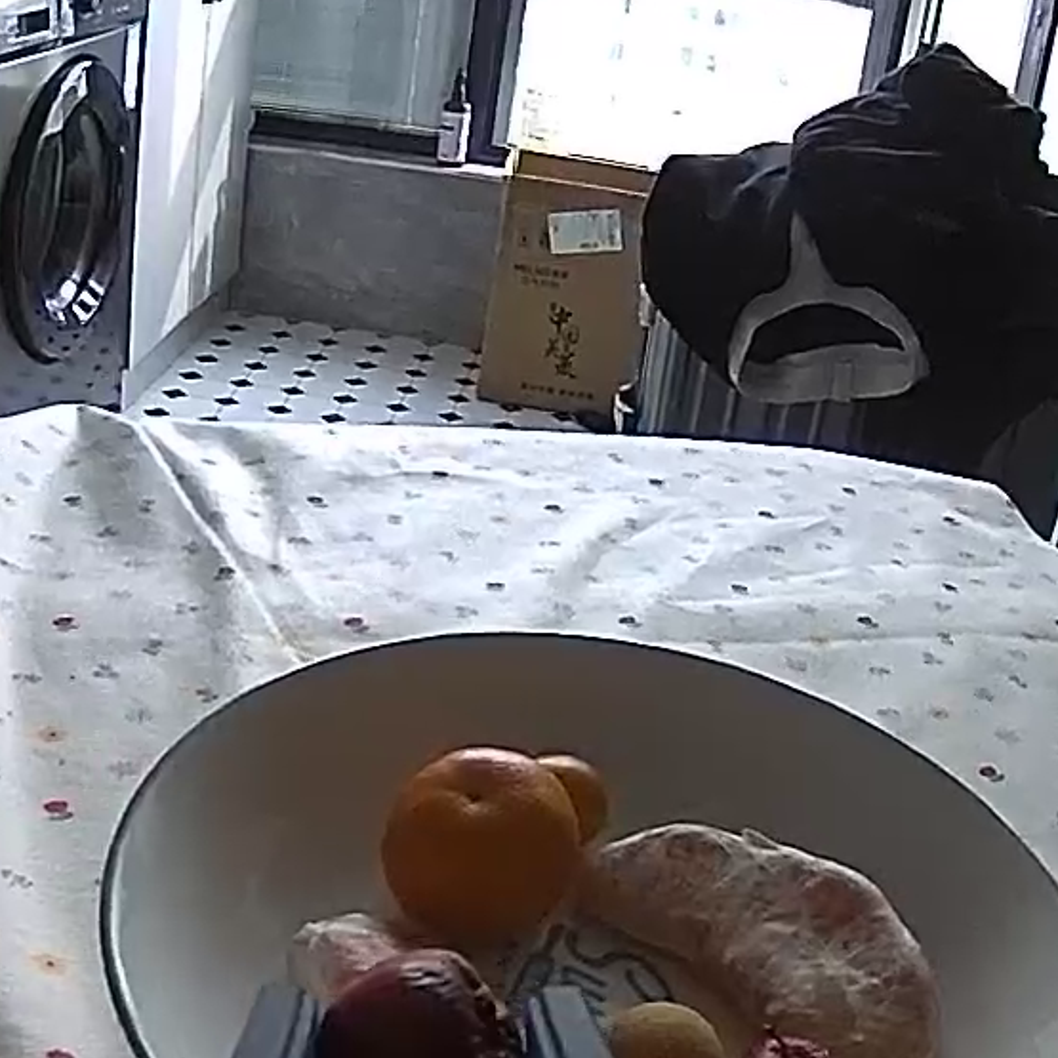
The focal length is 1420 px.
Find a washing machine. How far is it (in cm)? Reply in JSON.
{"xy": [50, 147], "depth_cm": 171.7}
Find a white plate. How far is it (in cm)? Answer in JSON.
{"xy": [828, 729], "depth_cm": 34.5}
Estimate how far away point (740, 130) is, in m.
2.691
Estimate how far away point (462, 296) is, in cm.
276.3
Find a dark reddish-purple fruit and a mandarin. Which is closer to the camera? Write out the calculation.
Dark reddish-purple fruit: pixel (422, 1053), depth ~ 13.0 cm
Mandarin: pixel (479, 843), depth ~ 29.2 cm
Depths: 13.0 < 29.2
Closer to the camera: dark reddish-purple fruit
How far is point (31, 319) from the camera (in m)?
1.808
